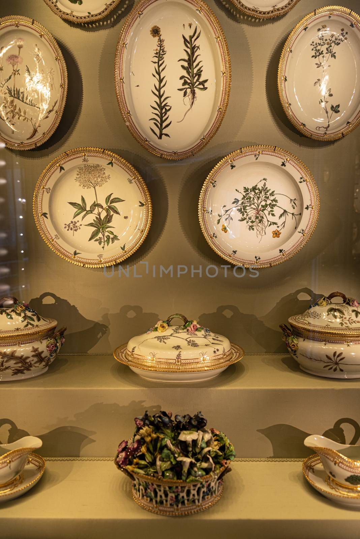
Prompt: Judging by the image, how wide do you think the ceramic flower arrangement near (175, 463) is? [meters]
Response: 0.27 m

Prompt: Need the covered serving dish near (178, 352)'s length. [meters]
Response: 0.37 m

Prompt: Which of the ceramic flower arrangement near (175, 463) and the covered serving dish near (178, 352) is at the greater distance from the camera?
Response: the covered serving dish

